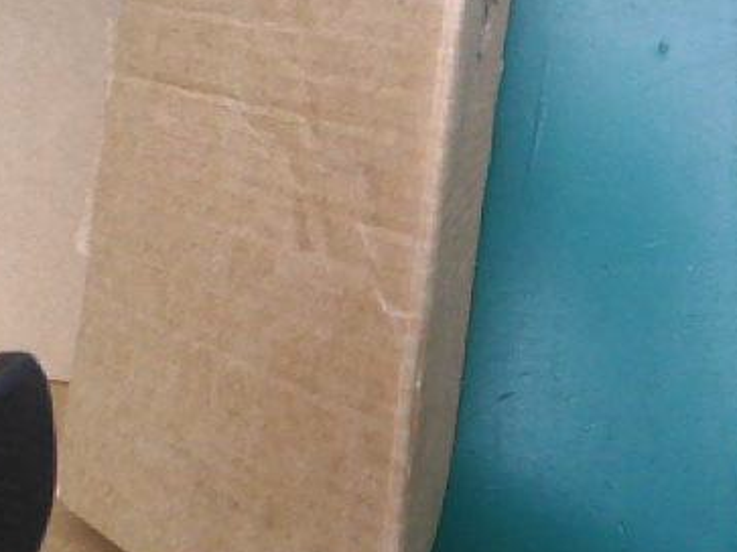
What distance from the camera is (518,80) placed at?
10.77 inches

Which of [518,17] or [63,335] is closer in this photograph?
[518,17]

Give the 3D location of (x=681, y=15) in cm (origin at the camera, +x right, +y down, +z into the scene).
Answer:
(8.4, -7.0, 26.2)

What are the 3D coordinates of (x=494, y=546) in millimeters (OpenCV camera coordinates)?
(36, 77, 298)

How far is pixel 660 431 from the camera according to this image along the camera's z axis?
11.10 inches

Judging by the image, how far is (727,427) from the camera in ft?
0.91

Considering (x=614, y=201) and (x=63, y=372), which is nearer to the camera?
(x=614, y=201)

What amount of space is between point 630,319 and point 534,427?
4.1 cm

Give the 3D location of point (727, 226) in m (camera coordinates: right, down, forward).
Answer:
(0.097, -0.013, 0.269)

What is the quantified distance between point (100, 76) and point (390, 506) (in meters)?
0.18

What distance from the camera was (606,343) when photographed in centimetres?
28.1

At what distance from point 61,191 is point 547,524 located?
173 millimetres

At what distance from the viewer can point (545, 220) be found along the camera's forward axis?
27.9cm

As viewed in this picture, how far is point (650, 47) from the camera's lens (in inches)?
10.43

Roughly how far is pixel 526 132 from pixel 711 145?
49 mm

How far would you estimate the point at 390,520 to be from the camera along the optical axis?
0.593 ft

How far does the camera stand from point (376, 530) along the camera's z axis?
0.18 meters

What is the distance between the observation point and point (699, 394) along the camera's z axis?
0.28 m

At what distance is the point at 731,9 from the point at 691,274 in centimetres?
7.2
